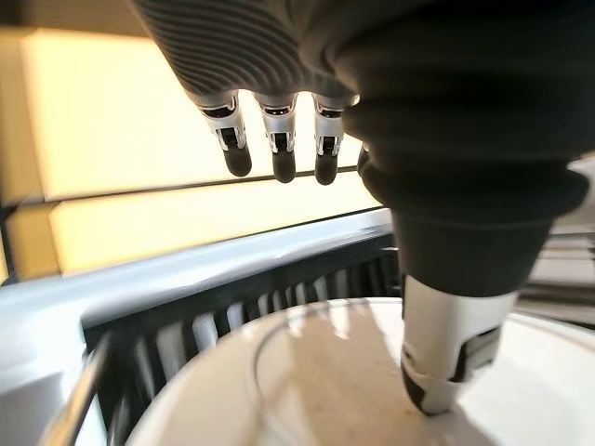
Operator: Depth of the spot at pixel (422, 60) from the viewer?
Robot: approx. 47 mm
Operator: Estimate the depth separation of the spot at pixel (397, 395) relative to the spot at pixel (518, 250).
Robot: approx. 66 mm
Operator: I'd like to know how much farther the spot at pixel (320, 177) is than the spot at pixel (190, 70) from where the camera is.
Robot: approx. 93 mm
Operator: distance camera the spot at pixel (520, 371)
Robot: approx. 130 mm
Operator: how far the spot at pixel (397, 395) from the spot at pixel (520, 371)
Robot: approx. 57 mm
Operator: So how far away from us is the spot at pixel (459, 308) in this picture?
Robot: approx. 76 mm
